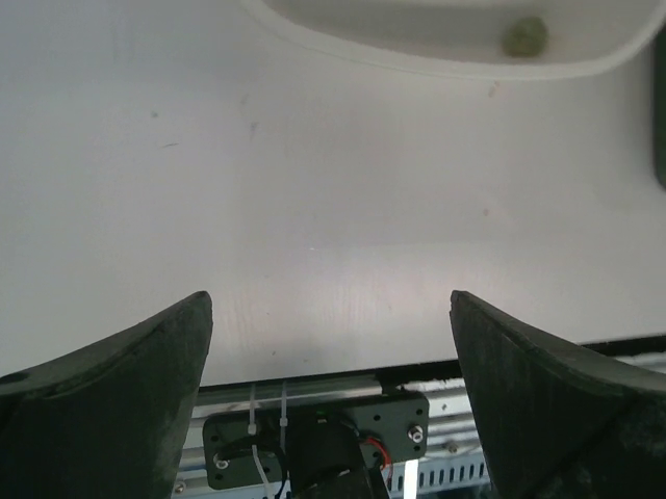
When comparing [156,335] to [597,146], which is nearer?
[156,335]

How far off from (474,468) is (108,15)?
49.2 centimetres

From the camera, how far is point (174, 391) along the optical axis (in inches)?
4.51

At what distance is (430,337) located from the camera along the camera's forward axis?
35.9 centimetres

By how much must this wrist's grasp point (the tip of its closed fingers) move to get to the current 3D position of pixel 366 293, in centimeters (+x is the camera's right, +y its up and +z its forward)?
(2.8, -1.7, 18.7)

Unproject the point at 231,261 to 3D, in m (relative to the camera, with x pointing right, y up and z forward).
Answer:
(-0.080, -0.009, 0.309)

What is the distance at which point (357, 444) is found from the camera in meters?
0.33

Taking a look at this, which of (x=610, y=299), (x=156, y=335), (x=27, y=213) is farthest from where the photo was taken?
(x=610, y=299)

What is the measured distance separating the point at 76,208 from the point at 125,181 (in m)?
0.04

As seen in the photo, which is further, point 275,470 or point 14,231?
point 275,470

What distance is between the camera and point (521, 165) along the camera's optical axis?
332 mm

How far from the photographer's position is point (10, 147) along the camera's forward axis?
0.860ft

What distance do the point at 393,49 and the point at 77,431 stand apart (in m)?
0.29

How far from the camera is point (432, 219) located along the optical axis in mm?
330

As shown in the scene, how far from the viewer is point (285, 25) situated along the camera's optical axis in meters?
0.20

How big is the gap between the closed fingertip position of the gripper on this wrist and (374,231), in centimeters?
18.1

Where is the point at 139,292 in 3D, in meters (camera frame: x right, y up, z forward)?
(-0.147, -0.032, 0.302)

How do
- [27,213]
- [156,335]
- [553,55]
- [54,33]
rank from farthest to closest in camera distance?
[553,55], [27,213], [54,33], [156,335]

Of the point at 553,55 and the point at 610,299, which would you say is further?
the point at 610,299

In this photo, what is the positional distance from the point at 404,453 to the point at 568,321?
0.20 metres

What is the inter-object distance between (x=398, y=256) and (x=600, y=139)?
7.86 inches

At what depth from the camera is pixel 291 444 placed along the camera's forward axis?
0.34 metres

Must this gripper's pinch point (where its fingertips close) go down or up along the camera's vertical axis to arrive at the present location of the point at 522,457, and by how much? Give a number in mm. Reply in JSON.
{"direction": "down", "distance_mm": 29}

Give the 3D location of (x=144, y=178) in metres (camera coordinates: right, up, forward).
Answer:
(-0.134, 0.050, 0.282)

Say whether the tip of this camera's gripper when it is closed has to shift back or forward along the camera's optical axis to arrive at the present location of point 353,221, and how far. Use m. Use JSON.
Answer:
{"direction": "forward", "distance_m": 0.169}

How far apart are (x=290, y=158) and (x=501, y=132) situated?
0.553ft

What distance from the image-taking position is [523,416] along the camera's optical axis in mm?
91
